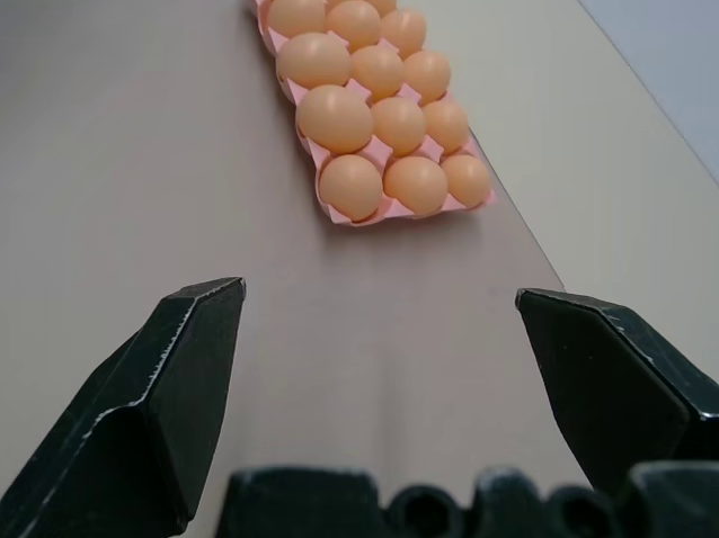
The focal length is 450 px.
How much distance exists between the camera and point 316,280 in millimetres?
256

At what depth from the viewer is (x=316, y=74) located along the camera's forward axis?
28.3cm

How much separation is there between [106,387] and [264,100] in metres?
0.29

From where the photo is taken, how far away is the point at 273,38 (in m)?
0.30

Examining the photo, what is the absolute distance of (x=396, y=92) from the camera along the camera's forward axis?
318mm

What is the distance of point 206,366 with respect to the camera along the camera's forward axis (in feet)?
0.25

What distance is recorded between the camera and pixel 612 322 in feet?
0.23

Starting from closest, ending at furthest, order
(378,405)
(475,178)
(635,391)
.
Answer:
1. (635,391)
2. (378,405)
3. (475,178)

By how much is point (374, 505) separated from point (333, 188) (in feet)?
0.72

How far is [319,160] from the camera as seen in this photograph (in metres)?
0.27

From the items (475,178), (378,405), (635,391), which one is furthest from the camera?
(475,178)

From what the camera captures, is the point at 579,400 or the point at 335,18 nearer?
the point at 579,400

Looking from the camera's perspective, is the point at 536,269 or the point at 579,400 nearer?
the point at 579,400

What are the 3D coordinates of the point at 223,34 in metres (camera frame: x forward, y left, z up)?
(0.328, 0.101, 0.175)

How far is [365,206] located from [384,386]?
0.335ft

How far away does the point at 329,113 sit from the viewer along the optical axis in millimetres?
266

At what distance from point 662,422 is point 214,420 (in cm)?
7.1

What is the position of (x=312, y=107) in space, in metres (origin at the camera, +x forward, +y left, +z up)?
(0.268, 0.028, 0.098)

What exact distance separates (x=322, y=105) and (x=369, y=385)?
16.5 cm

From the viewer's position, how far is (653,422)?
6.3 cm

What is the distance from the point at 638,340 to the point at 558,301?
0.063 feet

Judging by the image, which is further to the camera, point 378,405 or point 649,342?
point 378,405

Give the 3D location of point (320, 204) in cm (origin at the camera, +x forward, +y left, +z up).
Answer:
(26.7, 2.3, 3.9)
